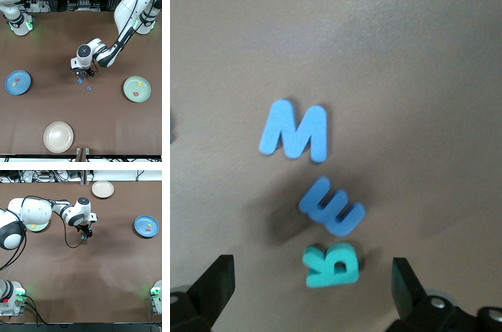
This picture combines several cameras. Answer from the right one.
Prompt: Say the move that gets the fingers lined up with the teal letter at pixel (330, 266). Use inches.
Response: Right 0.4 inches and up 0.0 inches.

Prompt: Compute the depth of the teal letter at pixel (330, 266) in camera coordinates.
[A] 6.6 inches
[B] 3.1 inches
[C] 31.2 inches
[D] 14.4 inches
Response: [A]

